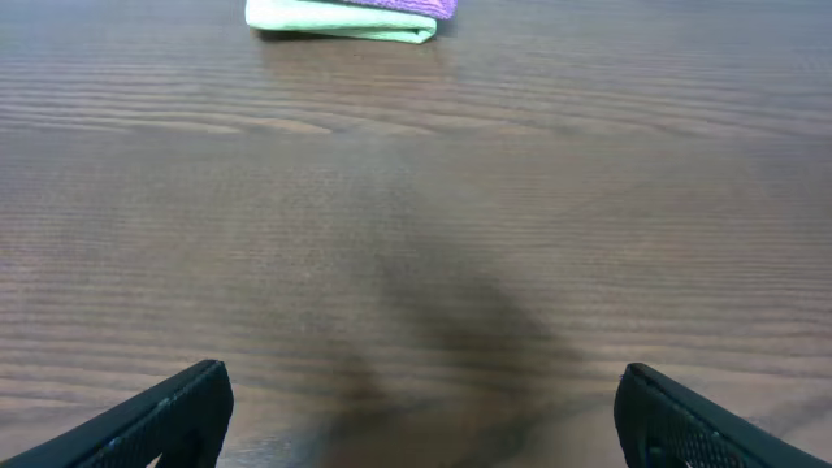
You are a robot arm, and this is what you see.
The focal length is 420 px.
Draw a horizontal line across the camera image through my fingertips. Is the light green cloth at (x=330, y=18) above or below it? above
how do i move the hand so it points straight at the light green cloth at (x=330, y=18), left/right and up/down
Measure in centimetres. left by 7.3 centimetres, up by 8.0 centimetres
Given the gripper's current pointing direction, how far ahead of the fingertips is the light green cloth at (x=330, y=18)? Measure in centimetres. about 31.7 centimetres
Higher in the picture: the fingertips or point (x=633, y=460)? the fingertips
